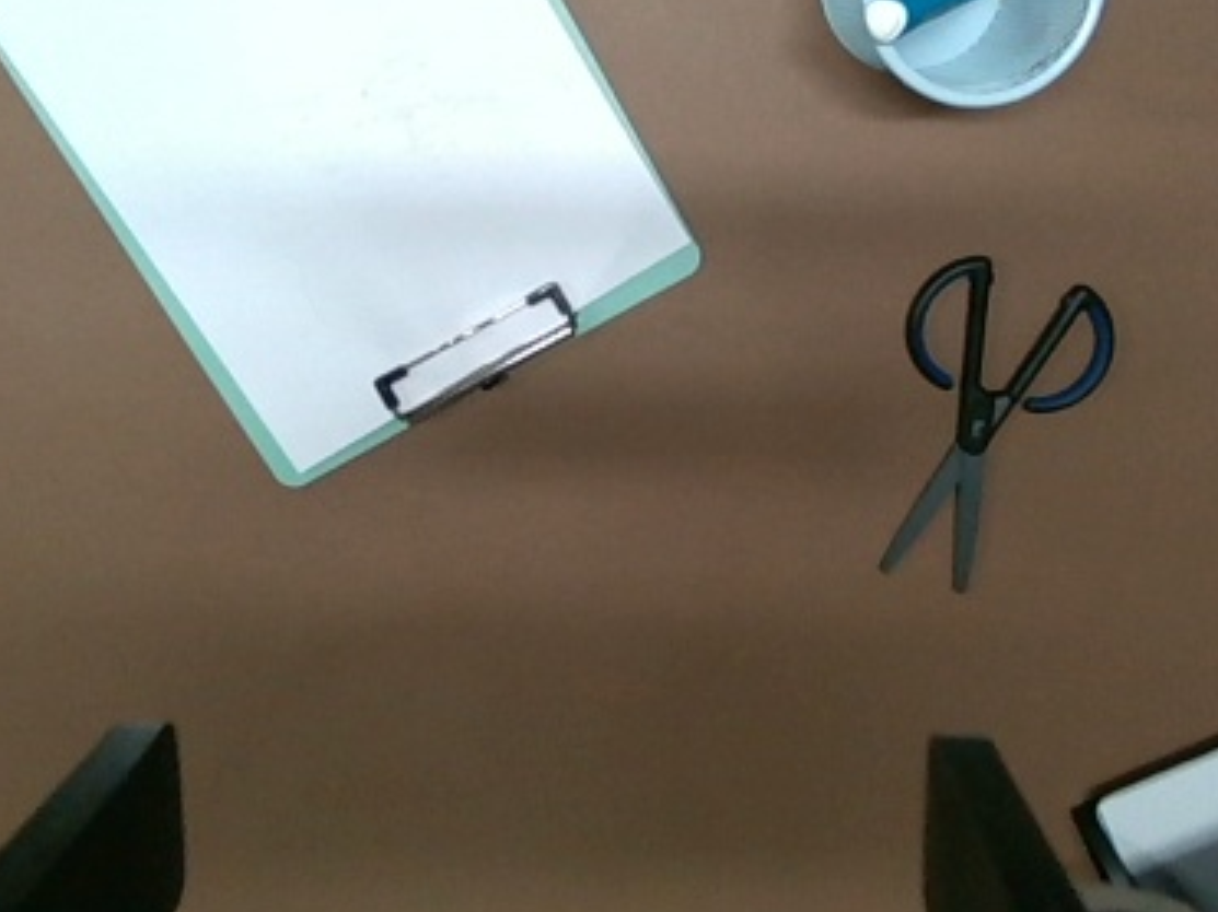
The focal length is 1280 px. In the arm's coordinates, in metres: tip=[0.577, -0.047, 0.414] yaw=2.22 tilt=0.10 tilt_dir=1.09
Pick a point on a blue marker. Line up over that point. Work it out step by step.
Blue marker: pixel (897, 11)
Going straight down, the gripper lands at: (577, 252)
Offset right in the picture ≈ 0.113 m
Offset up in the picture ≈ 0.101 m
Picture right, in the arm's axes = (cos(yaw), sin(yaw)) = (cos(2.22), sin(2.22)) = (-0.605, 0.797)
Picture up, in the arm's axes = (-sin(yaw), cos(yaw)) = (-0.797, -0.605)
Move = offset right · picture right + offset up · picture up = 0.113 · (-0.605, 0.797) + 0.101 · (-0.797, -0.605) = (-0.149, 0.029) m
Goal = tip + move = (0.577, -0.047) + (-0.149, 0.029) = (0.428, -0.018) m
Length of the move = √((-0.149)² + 0.029²) = 0.152 m
Lined up already (within 0.02 m)? 0.152 ≥ 0.02, so no
